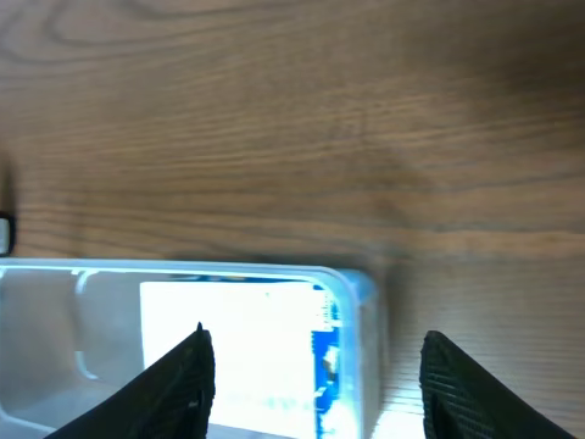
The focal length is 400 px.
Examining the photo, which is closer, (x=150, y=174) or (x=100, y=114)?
(x=150, y=174)

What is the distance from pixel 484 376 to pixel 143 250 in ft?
1.084

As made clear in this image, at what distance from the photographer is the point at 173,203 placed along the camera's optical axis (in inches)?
13.56

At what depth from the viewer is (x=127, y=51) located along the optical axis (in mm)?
371

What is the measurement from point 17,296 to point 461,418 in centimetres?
36.8

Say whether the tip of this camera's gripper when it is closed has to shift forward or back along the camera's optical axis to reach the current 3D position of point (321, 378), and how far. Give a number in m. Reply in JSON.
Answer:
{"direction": "forward", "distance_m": 0.153}

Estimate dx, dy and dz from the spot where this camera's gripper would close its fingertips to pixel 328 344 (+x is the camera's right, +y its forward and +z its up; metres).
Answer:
(0.017, 0.152, -0.044)

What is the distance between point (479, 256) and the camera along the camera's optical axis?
0.242m

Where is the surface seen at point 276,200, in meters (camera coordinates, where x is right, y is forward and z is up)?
(-0.012, 0.303, 0.014)

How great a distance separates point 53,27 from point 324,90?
312 millimetres

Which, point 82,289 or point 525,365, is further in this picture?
point 82,289

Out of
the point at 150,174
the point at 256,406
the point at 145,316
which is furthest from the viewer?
the point at 150,174

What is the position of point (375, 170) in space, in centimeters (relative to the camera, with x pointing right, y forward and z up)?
(5.8, 27.1, 3.4)

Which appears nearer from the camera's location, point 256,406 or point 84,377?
point 256,406

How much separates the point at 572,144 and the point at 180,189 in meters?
0.286

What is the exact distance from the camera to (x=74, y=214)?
394 millimetres

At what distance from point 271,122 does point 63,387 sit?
29.6cm

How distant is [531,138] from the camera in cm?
23.1

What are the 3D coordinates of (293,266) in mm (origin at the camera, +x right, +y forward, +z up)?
(1, 270, -32)

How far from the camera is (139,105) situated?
364 mm

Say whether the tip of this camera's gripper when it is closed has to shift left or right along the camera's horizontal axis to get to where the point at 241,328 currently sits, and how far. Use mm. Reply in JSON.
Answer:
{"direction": "left", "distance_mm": 40}

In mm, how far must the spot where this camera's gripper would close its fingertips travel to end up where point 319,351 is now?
162

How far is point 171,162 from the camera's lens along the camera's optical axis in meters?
0.347

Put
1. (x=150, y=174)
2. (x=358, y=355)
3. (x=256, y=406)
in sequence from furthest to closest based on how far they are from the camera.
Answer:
(x=150, y=174) → (x=256, y=406) → (x=358, y=355)

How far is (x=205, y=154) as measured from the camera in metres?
0.332

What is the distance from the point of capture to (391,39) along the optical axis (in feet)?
0.881

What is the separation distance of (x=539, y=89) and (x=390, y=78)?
93mm
